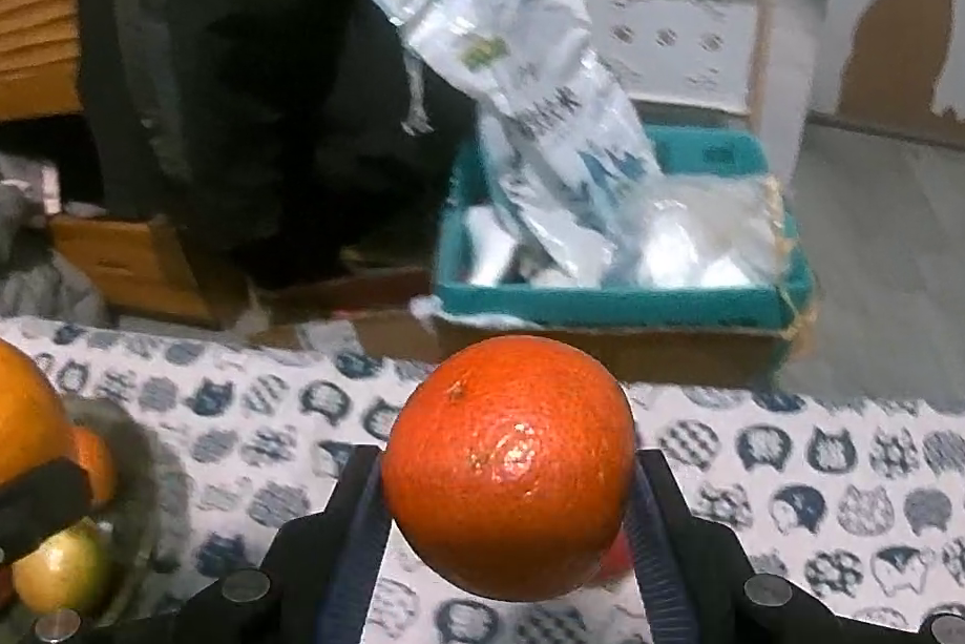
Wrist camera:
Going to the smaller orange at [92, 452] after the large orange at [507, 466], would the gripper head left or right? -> left
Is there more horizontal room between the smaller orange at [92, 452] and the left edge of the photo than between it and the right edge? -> no
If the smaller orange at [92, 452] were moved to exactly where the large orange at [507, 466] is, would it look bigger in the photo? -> yes
